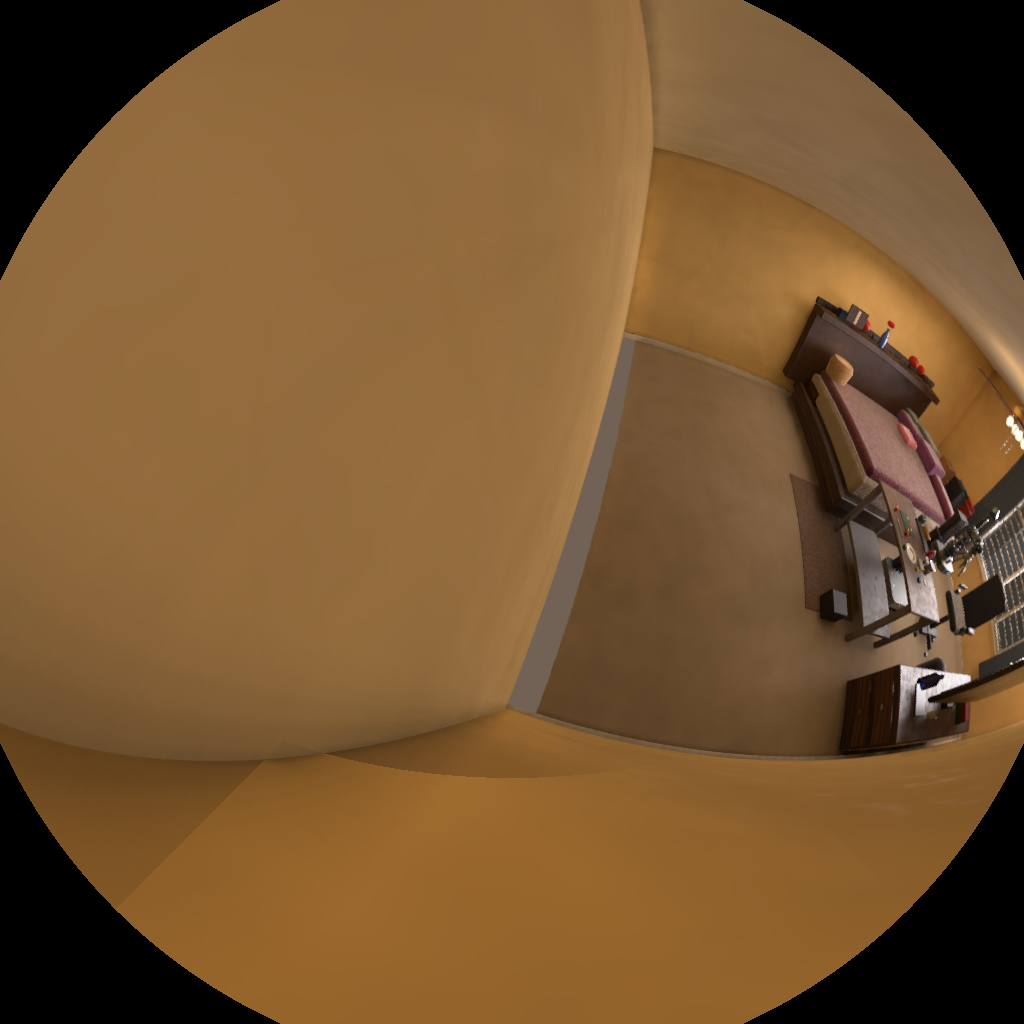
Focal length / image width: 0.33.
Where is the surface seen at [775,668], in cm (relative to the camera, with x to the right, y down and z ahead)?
(190.2, 113.0, 173.7)

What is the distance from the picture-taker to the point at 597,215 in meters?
0.24

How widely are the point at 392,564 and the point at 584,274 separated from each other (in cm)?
31.5

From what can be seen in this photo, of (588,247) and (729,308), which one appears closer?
(588,247)

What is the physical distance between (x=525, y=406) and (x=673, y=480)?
278.7 cm

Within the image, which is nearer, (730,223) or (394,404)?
(394,404)

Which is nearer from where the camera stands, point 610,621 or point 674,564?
point 610,621

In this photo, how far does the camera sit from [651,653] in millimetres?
1900

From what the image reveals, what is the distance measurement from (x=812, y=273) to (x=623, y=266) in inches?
153.53

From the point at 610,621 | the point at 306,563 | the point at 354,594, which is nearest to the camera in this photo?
the point at 306,563

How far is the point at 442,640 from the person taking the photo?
182 millimetres

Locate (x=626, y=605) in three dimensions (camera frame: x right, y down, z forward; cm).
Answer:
(75.3, 61.5, 208.3)

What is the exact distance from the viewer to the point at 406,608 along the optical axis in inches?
4.87

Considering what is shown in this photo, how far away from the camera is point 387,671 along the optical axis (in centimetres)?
11.9

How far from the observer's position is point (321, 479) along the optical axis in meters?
0.06

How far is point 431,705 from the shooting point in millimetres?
196

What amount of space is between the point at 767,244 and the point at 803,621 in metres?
3.88

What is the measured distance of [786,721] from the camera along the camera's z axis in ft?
4.95

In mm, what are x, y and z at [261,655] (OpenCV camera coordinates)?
(-54, 31, 54)

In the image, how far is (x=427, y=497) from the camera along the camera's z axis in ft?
0.38

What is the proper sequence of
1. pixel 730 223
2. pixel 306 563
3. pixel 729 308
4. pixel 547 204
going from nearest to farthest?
pixel 306 563, pixel 547 204, pixel 730 223, pixel 729 308

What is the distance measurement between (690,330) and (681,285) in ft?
2.08

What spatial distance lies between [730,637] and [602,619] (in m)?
0.97
